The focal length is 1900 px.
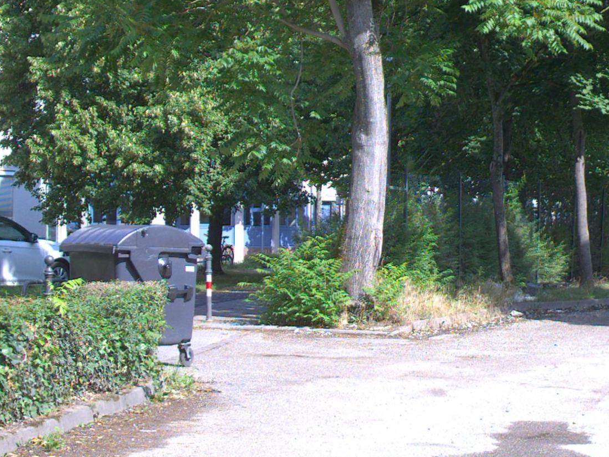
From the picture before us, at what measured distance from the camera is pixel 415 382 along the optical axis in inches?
787

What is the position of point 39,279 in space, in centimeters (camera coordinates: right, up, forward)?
(-456, -88, 3300)

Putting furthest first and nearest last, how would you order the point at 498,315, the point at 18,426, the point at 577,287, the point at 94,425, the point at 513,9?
the point at 577,287, the point at 498,315, the point at 513,9, the point at 94,425, the point at 18,426

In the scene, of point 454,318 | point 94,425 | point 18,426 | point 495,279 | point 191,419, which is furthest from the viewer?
point 495,279

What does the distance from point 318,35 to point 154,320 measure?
10492 millimetres

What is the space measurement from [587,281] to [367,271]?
49.5ft

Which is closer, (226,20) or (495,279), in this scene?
(226,20)

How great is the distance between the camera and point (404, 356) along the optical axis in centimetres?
2357

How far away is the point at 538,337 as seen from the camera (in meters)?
27.2

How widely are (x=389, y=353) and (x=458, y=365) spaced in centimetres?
167

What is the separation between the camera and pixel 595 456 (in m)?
13.9

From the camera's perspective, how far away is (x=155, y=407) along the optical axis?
15.5 meters

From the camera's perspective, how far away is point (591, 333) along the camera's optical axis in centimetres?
2843

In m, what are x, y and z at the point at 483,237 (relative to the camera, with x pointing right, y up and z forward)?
(2.97, -0.15, 31.41)

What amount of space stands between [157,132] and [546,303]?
449 inches

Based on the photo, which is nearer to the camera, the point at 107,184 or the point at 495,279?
the point at 495,279

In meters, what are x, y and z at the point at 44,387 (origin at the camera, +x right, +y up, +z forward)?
(-1.75, -1.06, 12.83)

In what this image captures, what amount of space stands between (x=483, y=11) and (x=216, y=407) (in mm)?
12788

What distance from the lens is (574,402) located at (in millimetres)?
18095

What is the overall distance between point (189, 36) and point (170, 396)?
10359mm

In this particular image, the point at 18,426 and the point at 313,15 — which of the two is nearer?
the point at 18,426

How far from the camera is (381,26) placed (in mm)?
25183

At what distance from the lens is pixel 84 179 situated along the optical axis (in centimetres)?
4098
